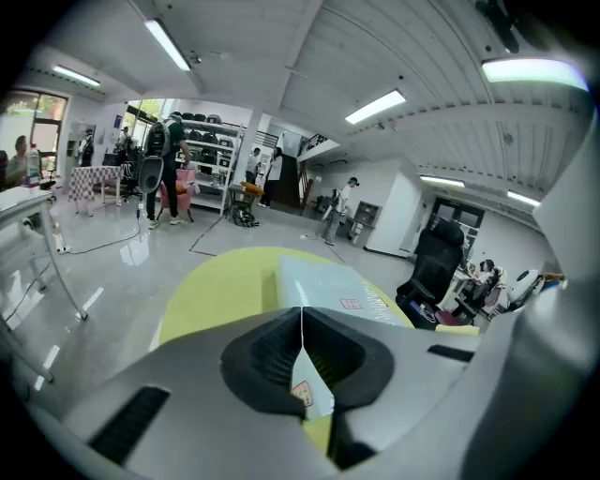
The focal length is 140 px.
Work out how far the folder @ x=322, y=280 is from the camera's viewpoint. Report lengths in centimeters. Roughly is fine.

31 centimeters

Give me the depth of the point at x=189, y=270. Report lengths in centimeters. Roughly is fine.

115 centimeters

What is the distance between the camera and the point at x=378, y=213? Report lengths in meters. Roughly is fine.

3.51 meters

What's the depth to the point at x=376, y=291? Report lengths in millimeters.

419 millimeters

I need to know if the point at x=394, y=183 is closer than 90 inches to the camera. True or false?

false

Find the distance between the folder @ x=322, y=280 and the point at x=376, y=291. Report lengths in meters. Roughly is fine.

0.24 meters

